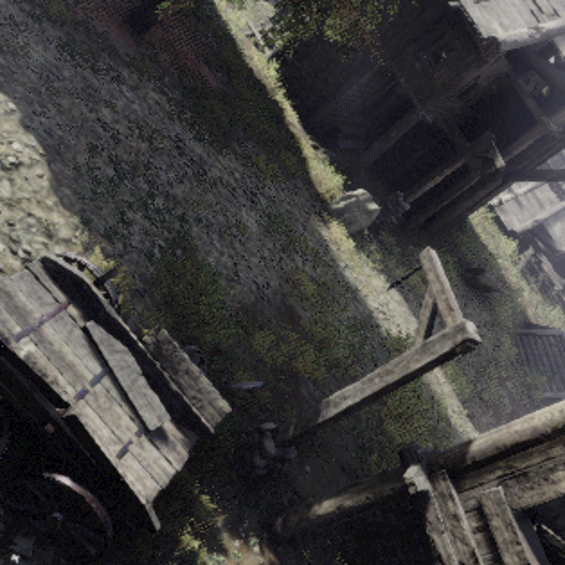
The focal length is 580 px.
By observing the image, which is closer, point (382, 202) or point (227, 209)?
point (227, 209)

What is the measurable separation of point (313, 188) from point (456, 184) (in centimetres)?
615

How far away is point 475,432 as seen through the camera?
17.8 metres

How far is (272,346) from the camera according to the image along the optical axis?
1175cm

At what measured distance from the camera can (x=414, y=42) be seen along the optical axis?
1835cm

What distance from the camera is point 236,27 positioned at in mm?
21845

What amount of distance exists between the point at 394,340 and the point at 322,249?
3215 mm

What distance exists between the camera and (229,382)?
997 centimetres

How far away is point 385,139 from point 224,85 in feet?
18.8

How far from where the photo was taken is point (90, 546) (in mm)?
6447

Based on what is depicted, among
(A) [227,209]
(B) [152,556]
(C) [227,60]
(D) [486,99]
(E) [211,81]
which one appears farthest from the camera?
(D) [486,99]

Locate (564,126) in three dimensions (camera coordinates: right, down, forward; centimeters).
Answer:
(1062, -587, 2037)

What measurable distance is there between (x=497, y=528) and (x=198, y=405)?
157 inches

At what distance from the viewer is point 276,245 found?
46.5 ft

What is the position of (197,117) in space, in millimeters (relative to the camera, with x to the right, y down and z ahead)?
(-2067, -4185, 14766)

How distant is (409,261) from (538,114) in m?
6.87

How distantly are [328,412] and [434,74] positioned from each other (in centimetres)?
1383

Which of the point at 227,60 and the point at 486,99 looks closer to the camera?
the point at 227,60

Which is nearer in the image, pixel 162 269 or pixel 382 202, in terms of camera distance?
pixel 162 269

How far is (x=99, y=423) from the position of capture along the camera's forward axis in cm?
687

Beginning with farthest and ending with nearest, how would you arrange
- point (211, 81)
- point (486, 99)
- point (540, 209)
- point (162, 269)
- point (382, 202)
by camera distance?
point (540, 209) → point (486, 99) → point (382, 202) → point (211, 81) → point (162, 269)

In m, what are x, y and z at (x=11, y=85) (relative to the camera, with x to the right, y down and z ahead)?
(-4.50, -3.35, 10.24)

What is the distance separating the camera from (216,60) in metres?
18.1
